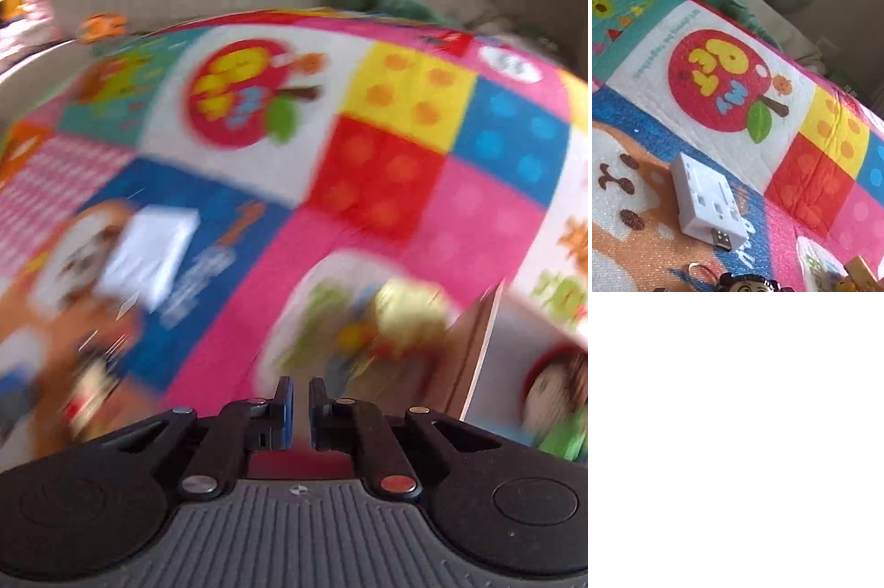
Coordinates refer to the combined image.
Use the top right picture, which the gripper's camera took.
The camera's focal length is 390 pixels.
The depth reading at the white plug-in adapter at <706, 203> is 260 mm.
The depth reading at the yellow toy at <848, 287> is 335 mm.
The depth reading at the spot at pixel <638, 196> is 242 mm.
